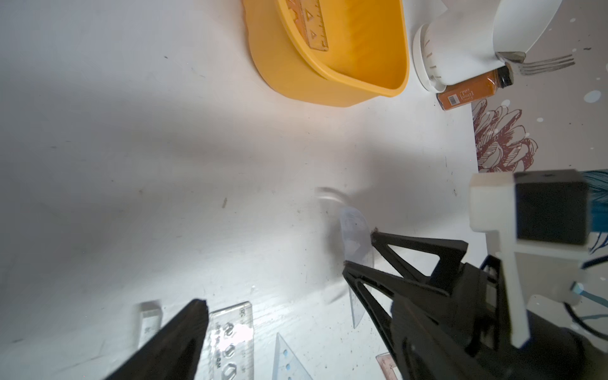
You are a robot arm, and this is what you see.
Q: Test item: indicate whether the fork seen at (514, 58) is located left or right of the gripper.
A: Should be right.
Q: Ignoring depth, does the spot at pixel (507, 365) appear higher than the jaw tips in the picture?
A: No.
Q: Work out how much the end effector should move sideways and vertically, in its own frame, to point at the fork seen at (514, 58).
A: Shift 291 millimetres to the right and 102 millimetres up.
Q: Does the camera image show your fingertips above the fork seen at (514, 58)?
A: No.
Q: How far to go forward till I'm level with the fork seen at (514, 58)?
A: Still 269 millimetres.
